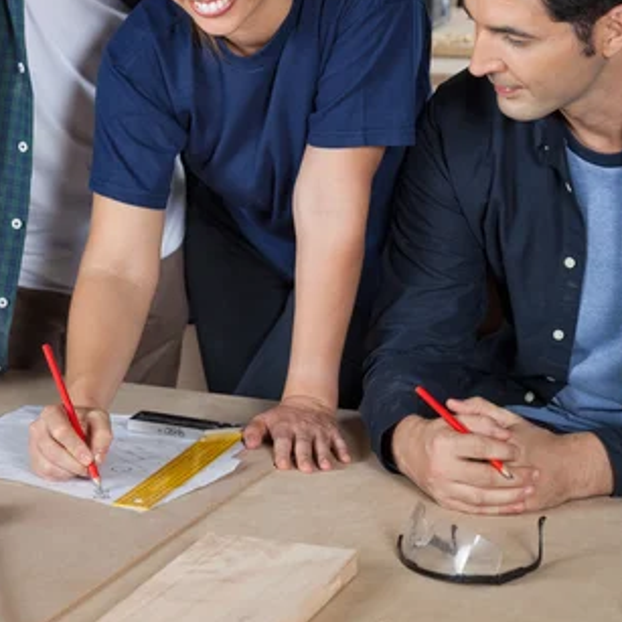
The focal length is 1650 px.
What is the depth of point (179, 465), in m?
1.893
